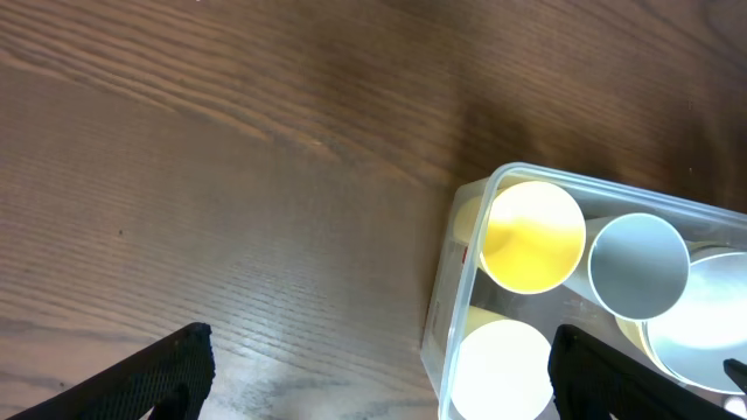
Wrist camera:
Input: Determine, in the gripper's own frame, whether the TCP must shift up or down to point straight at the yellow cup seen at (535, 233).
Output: down
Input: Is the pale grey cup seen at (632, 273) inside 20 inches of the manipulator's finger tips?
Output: yes
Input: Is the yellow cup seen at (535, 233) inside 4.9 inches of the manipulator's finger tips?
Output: no
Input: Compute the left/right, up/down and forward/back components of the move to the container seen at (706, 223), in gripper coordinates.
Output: right by 9.4 inches, down by 2.2 inches, forward by 6.6 inches
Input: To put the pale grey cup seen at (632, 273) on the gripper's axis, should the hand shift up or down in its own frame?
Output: down
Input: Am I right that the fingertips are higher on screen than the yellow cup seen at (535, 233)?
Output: no
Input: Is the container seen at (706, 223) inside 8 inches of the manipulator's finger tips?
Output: no
